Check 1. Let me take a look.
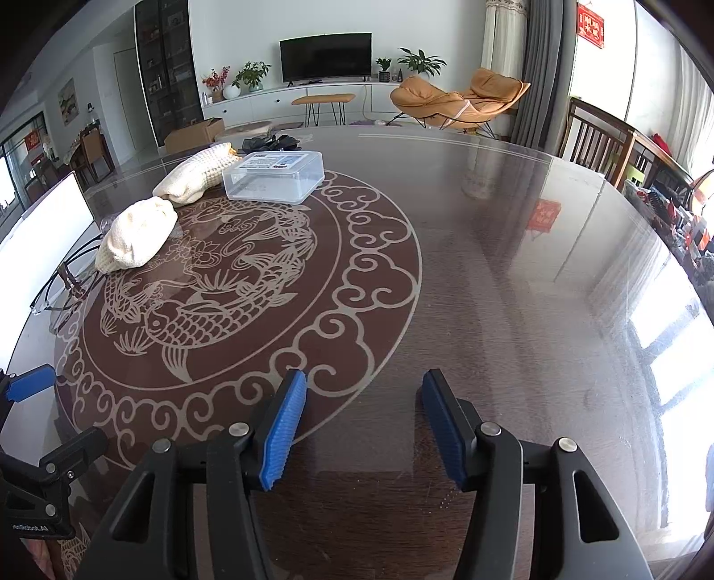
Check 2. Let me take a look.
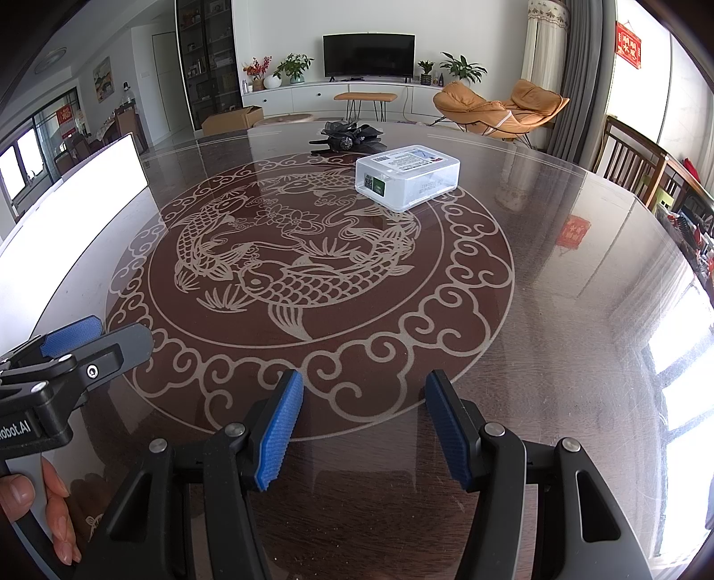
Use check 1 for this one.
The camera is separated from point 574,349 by 134 mm.
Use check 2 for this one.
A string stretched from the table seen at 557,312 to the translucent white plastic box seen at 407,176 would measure 151 mm.
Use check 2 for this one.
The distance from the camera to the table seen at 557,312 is 152 mm.
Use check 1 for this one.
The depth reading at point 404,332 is 145 mm.
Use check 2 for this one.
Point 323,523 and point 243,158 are 415 mm apart.
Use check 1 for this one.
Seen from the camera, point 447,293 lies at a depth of 162 mm.
